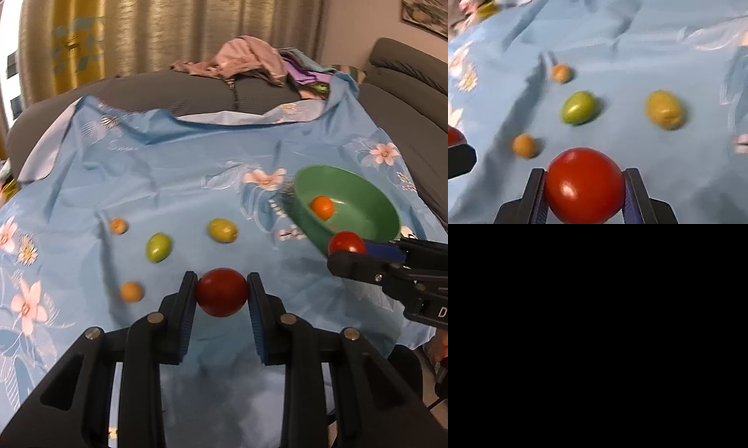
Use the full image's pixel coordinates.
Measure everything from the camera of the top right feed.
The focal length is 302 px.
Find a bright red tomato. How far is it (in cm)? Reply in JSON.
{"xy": [585, 187], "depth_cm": 10.3}
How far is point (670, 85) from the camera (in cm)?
33.1
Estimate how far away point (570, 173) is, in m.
0.107
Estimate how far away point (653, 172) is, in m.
0.260
